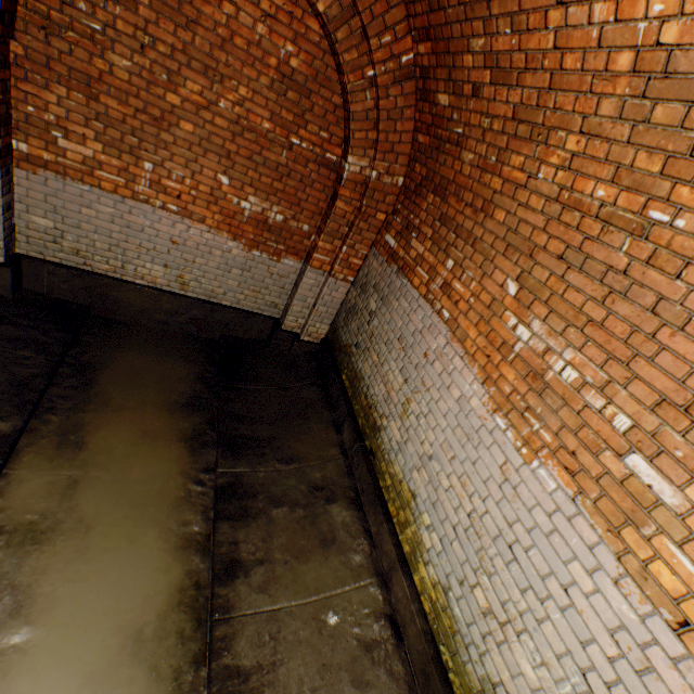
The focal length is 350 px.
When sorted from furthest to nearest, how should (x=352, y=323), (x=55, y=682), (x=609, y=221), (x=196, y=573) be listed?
(x=352, y=323)
(x=196, y=573)
(x=55, y=682)
(x=609, y=221)

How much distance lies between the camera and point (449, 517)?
2.70m

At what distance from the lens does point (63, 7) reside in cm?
298

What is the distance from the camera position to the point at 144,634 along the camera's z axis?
2445 millimetres

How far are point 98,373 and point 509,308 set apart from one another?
14.0 ft

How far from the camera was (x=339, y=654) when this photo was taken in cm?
263

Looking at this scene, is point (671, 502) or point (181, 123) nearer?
point (671, 502)

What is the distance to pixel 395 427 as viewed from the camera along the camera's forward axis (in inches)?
138

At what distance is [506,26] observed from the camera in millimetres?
2188

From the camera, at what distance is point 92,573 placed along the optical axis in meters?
2.58

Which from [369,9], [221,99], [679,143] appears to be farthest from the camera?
[221,99]

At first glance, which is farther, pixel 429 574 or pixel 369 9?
pixel 369 9

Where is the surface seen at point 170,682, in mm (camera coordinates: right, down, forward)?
(-1180, 2248, 2324)

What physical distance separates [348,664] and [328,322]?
381 centimetres

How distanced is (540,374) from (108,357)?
14.9 feet

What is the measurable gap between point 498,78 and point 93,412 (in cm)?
459

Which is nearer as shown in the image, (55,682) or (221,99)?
(55,682)

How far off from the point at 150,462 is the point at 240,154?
3.47m

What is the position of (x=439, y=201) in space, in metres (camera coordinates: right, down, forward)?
(0.92, -1.45, 3.44)

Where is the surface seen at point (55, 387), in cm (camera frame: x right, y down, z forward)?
(-300, 42, 358)

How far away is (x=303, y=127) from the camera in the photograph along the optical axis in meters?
3.97

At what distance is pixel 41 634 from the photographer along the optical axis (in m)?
2.24

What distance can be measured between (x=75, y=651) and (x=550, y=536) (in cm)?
308
